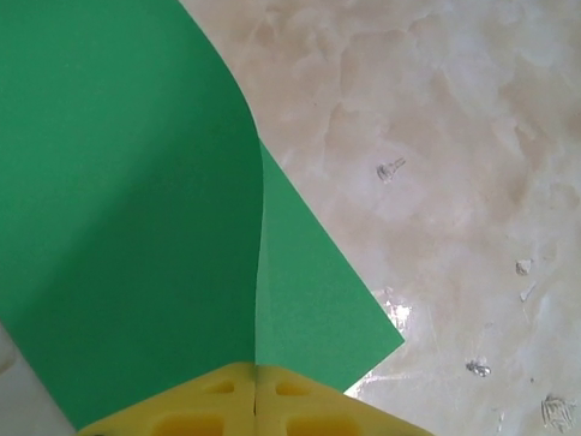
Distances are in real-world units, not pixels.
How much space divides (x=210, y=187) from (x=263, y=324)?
0.045 meters

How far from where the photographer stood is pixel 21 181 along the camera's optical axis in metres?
0.126

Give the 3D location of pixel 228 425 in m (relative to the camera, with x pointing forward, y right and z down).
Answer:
(0.068, -0.009, 0.030)

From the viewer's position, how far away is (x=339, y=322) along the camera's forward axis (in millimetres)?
154

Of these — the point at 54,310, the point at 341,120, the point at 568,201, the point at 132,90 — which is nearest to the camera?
the point at 54,310

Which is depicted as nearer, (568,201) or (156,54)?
(156,54)

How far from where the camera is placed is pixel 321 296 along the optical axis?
15.4 cm

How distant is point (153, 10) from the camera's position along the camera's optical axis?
151mm

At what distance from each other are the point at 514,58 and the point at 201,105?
15.4cm

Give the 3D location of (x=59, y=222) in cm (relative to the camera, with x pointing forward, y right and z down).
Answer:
(12.7, -6.5, 0.1)

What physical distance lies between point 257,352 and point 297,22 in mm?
120

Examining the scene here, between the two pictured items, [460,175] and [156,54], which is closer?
[156,54]

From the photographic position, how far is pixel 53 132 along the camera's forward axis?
131 millimetres

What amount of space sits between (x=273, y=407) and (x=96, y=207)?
85mm

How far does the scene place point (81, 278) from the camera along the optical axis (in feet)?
0.416

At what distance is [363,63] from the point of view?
0.186 meters

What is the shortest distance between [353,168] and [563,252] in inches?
4.16

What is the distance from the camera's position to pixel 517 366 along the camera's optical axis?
0.615ft

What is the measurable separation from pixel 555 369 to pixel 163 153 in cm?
17.3

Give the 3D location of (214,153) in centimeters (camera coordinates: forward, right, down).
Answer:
(14.9, -2.4, -2.1)

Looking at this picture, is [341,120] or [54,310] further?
[341,120]

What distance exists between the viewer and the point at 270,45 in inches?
6.70

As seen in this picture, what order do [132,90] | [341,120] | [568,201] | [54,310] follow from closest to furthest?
[54,310] < [132,90] < [341,120] < [568,201]
